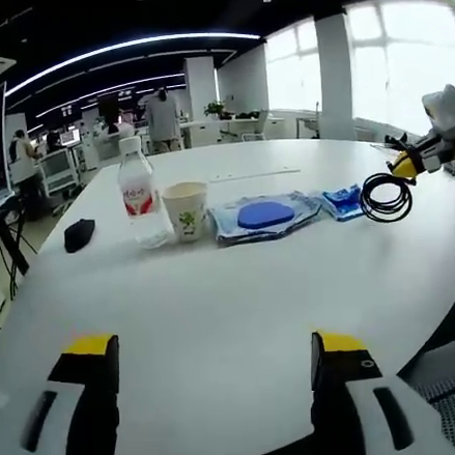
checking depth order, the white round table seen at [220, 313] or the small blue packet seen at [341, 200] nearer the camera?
white round table
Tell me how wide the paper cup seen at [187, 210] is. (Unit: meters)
0.056
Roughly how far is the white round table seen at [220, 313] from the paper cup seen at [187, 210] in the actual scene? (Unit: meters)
0.158
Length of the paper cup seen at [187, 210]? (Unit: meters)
0.098
